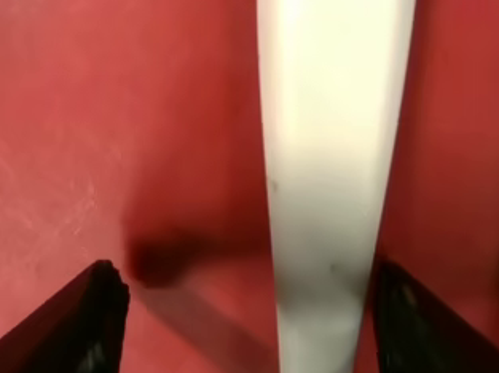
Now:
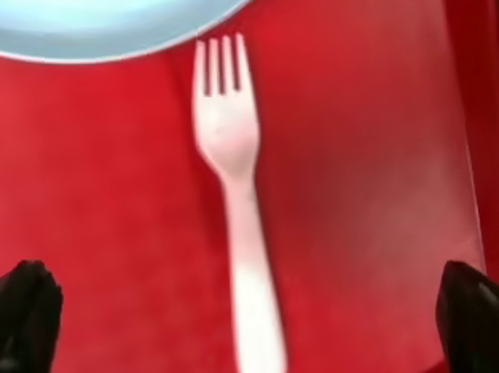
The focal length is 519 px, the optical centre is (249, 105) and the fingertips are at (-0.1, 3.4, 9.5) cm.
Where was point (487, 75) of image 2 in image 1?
out of view
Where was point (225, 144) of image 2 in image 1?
out of view
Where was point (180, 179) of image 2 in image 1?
[481, 199]
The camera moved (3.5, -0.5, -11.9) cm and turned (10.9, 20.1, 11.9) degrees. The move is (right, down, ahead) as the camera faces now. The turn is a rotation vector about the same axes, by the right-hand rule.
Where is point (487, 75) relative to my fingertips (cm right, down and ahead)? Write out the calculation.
Same point in image 1: out of view, so can't triangulate
Depth by eye ≈ 23.1 cm
Right of the camera = (x − centre x) × depth ÷ focal length = (487 − 249) × 23.1 ÷ 519 = 10.6 cm
Down from the camera = (y − centre y) × depth ÷ focal length = (75 − 105) × 23.1 ÷ 519 = -1.3 cm
From the fingertips = (right, down, depth) − fingertips = (10.6, -1.3, 23.1) − (-0.1, 3.4, 9.5) = (10.7, -4.7, 13.6) cm
Between the fingers? no
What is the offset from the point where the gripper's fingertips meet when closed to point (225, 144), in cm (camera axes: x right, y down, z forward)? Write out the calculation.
Same point in image 1: out of view, so can't triangulate
Depth by eye ≈ 20.4 cm
Right of the camera = (x − centre x) × depth ÷ focal length = (225 − 249) × 20.4 ÷ 519 = -0.9 cm
Down from the camera = (y − centre y) × depth ÷ focal length = (144 − 105) × 20.4 ÷ 519 = 1.5 cm
From the fingertips = (right, down, depth) − fingertips = (-0.9, 1.5, 20.4) − (-0.1, 3.4, 9.5) = (-0.8, -1.9, 10.9) cm
Between the fingers? no
